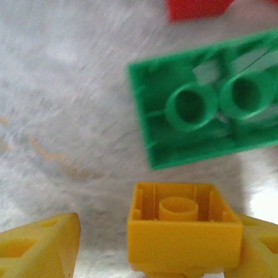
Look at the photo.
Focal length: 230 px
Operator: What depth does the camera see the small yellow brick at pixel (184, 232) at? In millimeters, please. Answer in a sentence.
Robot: I'd say 63 mm.
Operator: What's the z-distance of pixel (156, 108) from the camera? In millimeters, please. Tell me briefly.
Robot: Maybe 80 mm.
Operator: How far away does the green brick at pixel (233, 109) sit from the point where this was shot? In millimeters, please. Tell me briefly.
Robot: Looks like 68 mm.
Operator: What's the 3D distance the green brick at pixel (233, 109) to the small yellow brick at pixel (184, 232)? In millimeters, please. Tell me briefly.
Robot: About 39 mm apart.
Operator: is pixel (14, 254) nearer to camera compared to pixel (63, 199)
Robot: yes
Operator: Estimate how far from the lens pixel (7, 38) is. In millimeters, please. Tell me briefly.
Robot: 86 mm from the camera.
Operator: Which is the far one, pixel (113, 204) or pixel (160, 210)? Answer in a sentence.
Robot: I think pixel (113, 204).
